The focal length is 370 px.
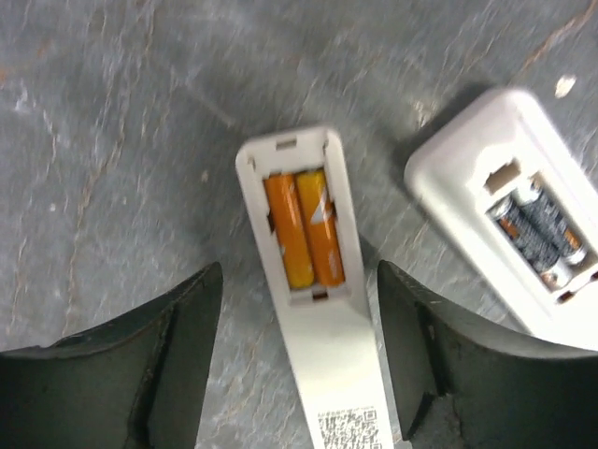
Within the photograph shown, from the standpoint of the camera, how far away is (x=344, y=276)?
0.437ft

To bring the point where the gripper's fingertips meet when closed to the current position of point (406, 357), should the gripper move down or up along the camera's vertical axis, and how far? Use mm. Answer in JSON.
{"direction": "down", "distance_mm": 20}

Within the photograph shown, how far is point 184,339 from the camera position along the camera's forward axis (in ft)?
0.336

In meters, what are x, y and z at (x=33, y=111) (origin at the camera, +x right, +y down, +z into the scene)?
(-0.099, -0.041, 0.131)

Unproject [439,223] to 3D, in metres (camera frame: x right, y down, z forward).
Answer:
(0.050, -0.001, 0.135)

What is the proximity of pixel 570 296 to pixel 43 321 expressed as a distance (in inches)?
8.60

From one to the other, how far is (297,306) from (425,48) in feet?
0.335

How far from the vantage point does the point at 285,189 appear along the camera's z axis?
0.122 meters

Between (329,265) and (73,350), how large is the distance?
8.3 cm

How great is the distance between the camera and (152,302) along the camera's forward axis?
0.103 m

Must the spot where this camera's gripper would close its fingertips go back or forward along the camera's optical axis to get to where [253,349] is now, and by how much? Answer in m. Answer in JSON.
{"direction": "forward", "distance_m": 0.019}

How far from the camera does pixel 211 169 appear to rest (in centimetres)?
13.9

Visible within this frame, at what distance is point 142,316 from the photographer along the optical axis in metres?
0.091

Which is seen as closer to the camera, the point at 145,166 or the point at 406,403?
the point at 406,403

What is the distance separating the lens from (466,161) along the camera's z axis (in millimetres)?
121

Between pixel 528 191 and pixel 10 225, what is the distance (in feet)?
0.648

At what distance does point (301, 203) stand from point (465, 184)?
0.056 meters

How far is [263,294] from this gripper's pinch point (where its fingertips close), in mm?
20

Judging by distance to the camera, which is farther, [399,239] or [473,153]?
[399,239]

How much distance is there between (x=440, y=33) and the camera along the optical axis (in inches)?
4.89

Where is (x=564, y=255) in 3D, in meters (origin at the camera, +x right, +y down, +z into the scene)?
(0.096, 0.011, 0.133)

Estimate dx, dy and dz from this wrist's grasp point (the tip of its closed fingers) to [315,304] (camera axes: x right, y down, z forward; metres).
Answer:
(0.006, 0.010, -0.013)

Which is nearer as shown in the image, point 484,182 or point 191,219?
point 484,182

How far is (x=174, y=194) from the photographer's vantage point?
0.468ft

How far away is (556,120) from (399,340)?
10.0 cm
